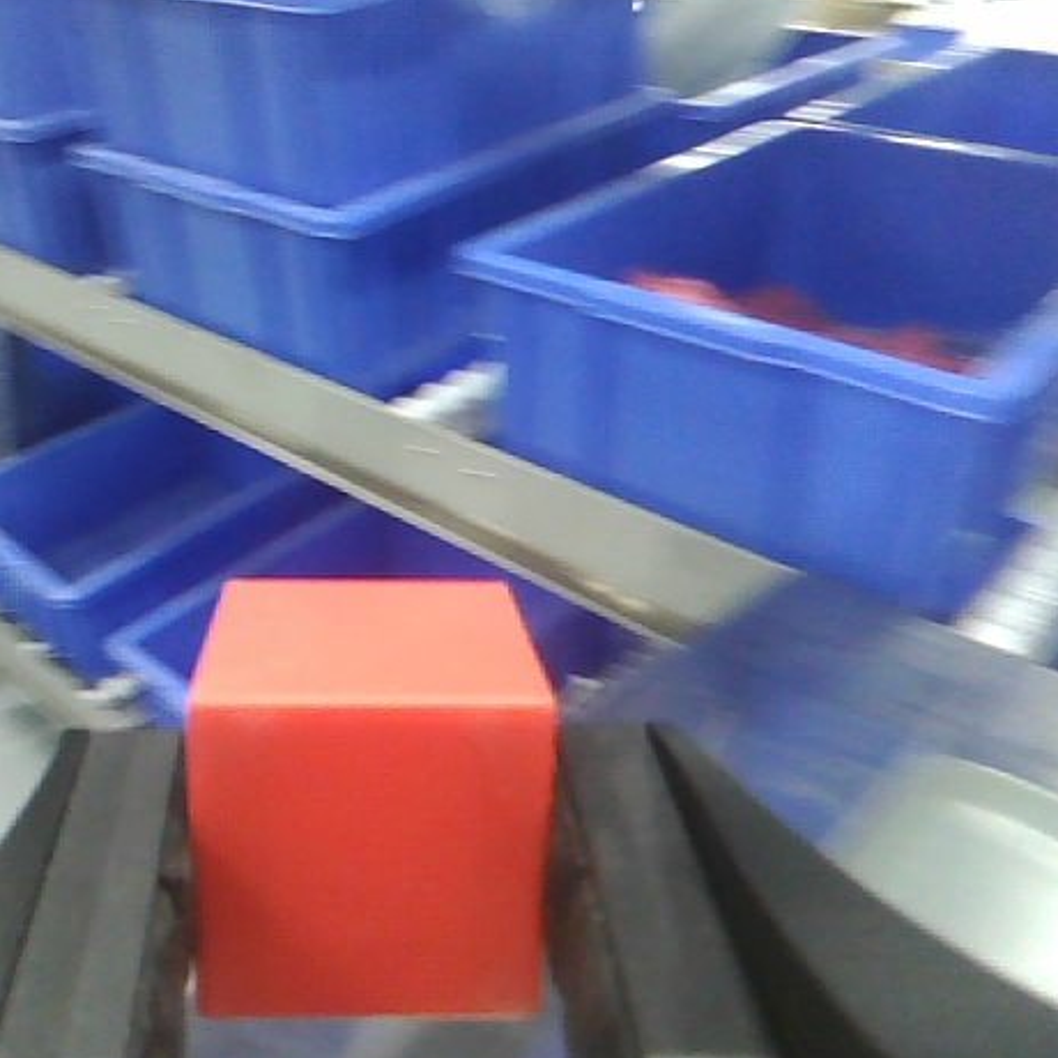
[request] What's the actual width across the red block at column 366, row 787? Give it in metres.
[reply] It measures about 0.035 metres.
